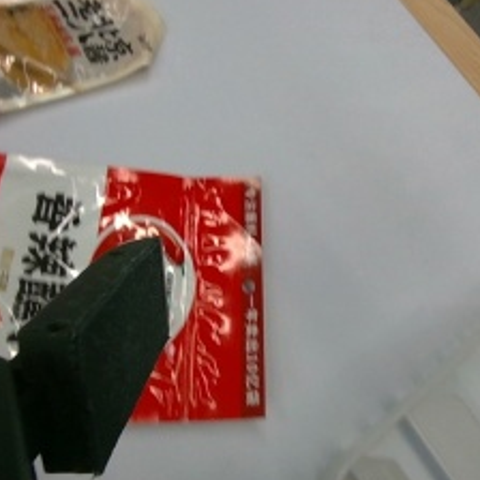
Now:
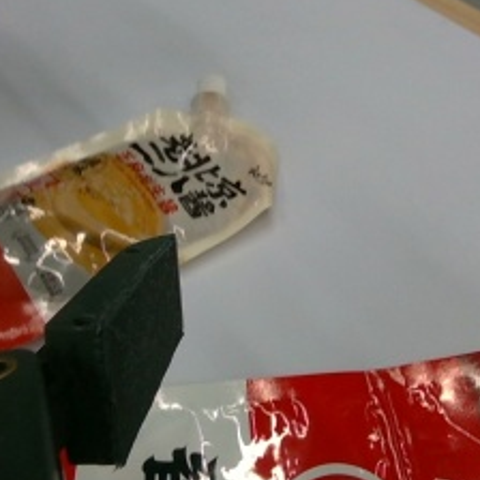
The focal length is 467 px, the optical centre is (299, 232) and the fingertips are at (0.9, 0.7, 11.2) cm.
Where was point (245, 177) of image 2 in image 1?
[134, 41]
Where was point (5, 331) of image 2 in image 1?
out of view
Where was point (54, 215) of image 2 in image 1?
out of view
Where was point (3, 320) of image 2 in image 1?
out of view
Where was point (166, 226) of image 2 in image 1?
[70, 64]
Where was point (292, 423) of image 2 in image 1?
[130, 193]
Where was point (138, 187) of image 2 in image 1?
[54, 33]
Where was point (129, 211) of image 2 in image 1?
[45, 49]
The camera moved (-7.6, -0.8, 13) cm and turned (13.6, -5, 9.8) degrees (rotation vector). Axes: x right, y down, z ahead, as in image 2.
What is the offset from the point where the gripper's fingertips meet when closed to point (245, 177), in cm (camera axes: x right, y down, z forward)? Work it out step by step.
Same point in image 1: (134, 41)
Lens distortion: small
Corrected for the turn = (134, 41) rotated by (-13.6, 5, -9.8) degrees = (168, 188)
Parallax in x = 168 - 245 = -77 px
Pixels from centre = 168 - 299 = -131 px
Depth = (focal length · move right - pixels from centre · move ahead) / parallax = (467 · (-7.6) - (-131) · 13) / (-77) = (-3549.2 - (-1703)) / (-77) = -1846.2 / (-77) = 24.0 cm
Right of the camera = (x - centre x) · depth / focal length = (245 - 299) · 24.0 / 467 = -2.8 cm
Down from the camera = (y - centre y) · depth / focal length = (177 - 232) · 24.0 / 467 = -2.8 cm
From the fingertips = (right, down, depth) - fingertips = (-2.8, -2.8, 24.0) - (0.9, 0.7, 11.2) = (-3.7, -3.5, 12.8) cm
Would closing now pinch that exact spot? no
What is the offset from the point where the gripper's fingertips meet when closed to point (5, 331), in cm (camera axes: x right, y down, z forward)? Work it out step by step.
Same point in image 1: out of view, so can't triangulate
Depth ≈ 16.8 cm
Right of the camera = (x - centre x) · depth / focal length = (5 - 299) · 16.8 / 467 = -10.6 cm
Down from the camera = (y - centre y) · depth / focal length = (331 - 232) · 16.8 / 467 = 3.6 cm
From the fingertips = (right, down, depth) - fingertips = (-10.6, 3.6, 16.8) - (0.9, 0.7, 11.2) = (-11.5, 2.9, 5.6) cm
Would closing now pinch that exact spot? no
